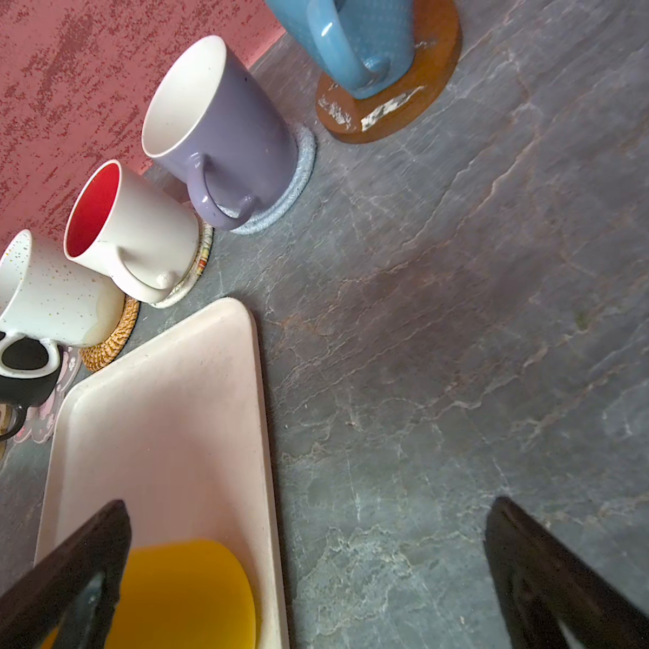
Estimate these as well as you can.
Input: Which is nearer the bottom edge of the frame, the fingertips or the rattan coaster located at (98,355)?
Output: The fingertips.
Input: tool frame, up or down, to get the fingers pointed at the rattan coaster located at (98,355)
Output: Down.
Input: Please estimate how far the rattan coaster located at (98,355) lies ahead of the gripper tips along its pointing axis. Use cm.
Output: 27.1 centimeters.
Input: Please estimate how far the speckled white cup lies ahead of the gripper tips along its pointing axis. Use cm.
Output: 23.5 centimeters.
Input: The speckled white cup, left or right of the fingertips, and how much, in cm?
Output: 22.0 centimeters to the left.
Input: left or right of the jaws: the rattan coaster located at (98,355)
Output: Left.
